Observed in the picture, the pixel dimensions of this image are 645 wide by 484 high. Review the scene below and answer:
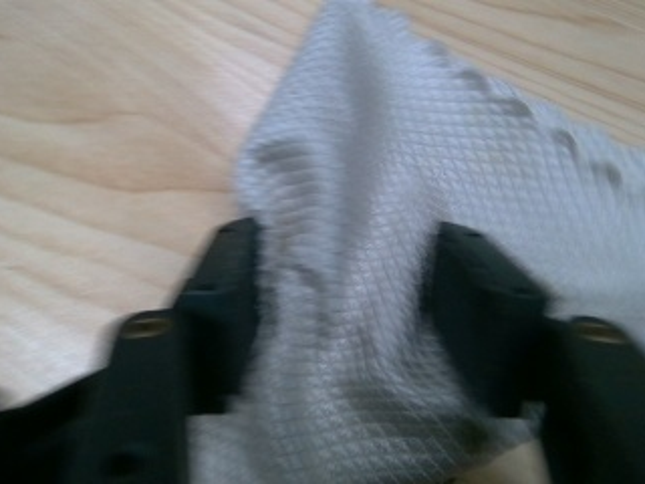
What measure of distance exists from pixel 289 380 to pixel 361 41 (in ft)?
0.266

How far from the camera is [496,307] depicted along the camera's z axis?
7.1 cm

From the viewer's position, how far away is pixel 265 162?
0.099 metres

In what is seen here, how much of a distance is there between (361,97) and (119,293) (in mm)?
79

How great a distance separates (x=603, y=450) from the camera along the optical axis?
0.052 meters

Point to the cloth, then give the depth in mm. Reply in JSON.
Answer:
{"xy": [367, 243], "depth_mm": 95}

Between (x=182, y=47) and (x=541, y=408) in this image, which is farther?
(x=182, y=47)

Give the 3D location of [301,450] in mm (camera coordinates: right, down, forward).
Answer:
(-4, 42, 87)

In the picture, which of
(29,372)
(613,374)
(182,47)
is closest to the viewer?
(613,374)

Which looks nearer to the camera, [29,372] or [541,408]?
[541,408]

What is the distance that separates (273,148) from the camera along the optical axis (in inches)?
3.87

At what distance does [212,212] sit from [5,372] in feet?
0.220

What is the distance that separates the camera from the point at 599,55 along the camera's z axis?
0.421ft

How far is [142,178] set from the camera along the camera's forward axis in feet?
0.400

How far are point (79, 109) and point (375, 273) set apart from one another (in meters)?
0.102

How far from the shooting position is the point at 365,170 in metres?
0.098

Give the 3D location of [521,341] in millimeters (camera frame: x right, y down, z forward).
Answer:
(32, 16, 71)

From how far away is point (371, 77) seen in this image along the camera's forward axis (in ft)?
0.338
